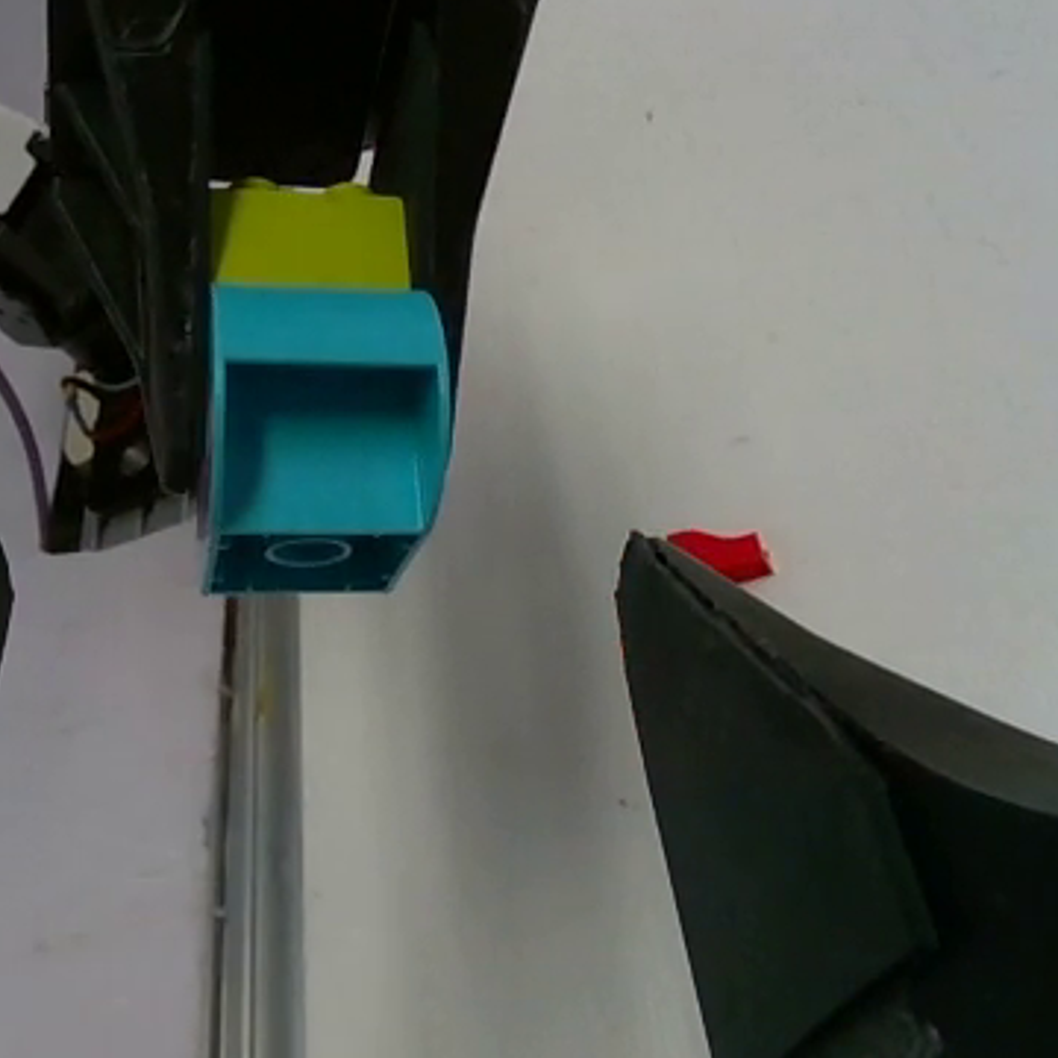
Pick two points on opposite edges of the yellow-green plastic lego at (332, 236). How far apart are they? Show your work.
Real size ≈ 3.0 cm
Opposite edges: (211, 232), (402, 239)
Apparent size = sqrt((402 - 211)^2 + (239 - 232)^2) = 191 px
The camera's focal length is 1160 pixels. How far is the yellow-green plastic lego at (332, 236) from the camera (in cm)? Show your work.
Distance from the camera = focal length * real size / apparent size = 1160 * 3.0 / 191 = 18.2 cm
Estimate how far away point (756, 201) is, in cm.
50.3
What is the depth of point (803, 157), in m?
0.502
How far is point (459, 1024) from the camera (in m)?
0.381
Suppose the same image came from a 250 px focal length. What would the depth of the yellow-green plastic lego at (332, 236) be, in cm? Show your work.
Distance from the camera = focal length * real size / apparent size = 250 * 3.0 / 191 = 3.9 cm
